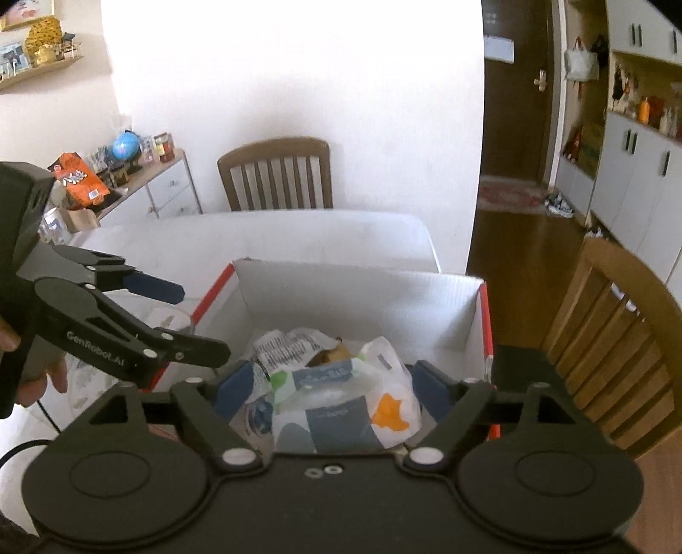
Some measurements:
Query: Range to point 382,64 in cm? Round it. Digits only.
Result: 93
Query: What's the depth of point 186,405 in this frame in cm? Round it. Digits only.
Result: 7
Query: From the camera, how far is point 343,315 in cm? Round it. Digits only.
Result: 37
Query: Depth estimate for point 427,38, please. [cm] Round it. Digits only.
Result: 82
